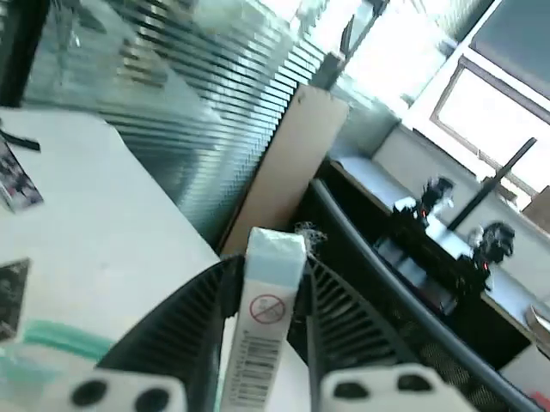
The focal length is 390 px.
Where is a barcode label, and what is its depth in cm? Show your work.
Location: (259, 352)
Edges: (235, 366), (272, 376)
Apparent span = √((272 − 235)² + (376 − 366)²) = 38 px
True span ≈ 1.3 cm
Distance = focal length × true span / apparent span = 390 × 1.3 / 38 = 13.3 cm
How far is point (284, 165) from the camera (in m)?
1.312
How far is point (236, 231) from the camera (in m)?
1.323
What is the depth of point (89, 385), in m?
0.068
